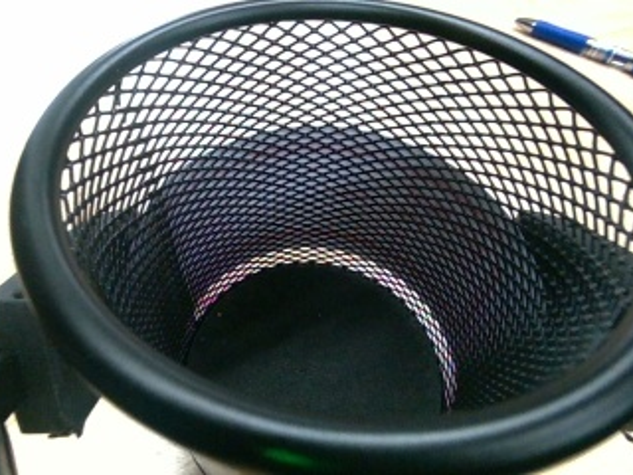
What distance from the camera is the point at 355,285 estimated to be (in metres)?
0.164

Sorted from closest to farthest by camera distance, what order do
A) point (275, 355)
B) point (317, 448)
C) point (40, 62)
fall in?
point (317, 448) < point (275, 355) < point (40, 62)

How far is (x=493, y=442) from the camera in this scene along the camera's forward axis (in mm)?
46

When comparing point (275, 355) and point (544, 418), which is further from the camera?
point (275, 355)

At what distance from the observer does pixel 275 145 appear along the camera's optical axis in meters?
0.134

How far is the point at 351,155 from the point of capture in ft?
0.461

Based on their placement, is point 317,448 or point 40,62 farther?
point 40,62

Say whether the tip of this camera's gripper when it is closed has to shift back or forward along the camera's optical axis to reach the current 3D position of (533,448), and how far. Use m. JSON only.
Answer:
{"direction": "back", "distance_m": 0.067}

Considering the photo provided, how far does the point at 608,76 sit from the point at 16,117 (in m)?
0.372

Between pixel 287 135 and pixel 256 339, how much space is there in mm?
68

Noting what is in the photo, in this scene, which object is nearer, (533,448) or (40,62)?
(533,448)

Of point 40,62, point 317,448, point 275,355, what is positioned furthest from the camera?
point 40,62

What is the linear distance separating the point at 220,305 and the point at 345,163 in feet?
0.219

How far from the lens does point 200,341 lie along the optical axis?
14.2cm

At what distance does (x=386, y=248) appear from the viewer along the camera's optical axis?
15.9 cm

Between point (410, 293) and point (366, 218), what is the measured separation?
0.033 m

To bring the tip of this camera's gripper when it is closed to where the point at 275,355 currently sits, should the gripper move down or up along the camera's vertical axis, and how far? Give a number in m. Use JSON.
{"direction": "down", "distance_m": 0.032}

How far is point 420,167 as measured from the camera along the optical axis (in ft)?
0.443

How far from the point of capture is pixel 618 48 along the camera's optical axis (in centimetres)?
30.2

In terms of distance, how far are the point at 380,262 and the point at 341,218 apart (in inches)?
0.91

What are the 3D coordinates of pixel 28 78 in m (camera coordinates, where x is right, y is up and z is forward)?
(-0.176, 0.097, 0.251)

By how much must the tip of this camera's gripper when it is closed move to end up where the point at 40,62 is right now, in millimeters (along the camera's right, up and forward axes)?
(-182, 119, 151)

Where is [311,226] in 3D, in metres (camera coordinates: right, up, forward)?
(-0.002, 0.004, 0.160)

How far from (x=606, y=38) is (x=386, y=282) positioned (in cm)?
30.7

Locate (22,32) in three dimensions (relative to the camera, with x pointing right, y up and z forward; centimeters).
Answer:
(-20.6, 14.4, 28.7)

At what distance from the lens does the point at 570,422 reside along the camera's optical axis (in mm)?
48

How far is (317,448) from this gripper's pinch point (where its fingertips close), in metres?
0.071
